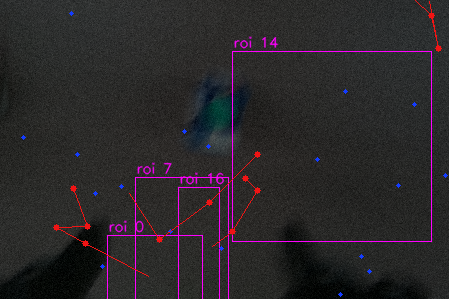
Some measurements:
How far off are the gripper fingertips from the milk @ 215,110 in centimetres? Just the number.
19.8

